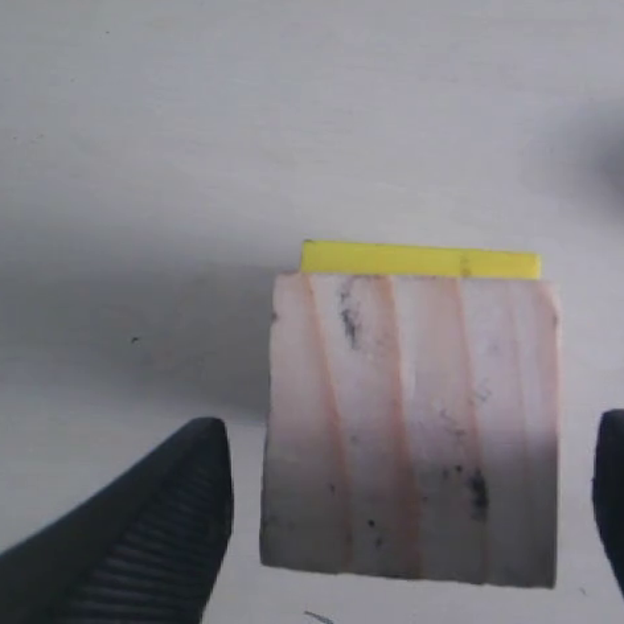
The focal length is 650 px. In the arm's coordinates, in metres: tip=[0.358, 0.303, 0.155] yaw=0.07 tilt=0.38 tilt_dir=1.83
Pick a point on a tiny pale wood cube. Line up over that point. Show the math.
Tiny pale wood cube: at (411, 464)
Where the gripper would land: (413, 465)
Gap right in the picture: about 0.000 m
Gap up in the picture: about 0.004 m
Picture right, in the arm's axes = (cos(yaw), sin(yaw)) = (cos(0.07), sin(0.07)) = (0.998, 0.070)
Picture up, in the arm's axes = (-sin(yaw), cos(yaw)) = (-0.070, 0.998)
Move = gap right * picture right + gap up * picture up = 0.000 * (0.998, 0.070) + 0.004 * (-0.070, 0.998) = (0.000, 0.004) m
Target = tip + move = (0.358, 0.303) + (0.000, 0.004) = (0.358, 0.307) m
Length of the move = sqrt(0.000^2 + 0.004^2) = 0.004 m
Already lined up (within 0.02 m)? 0.004 < 0.02, so yes
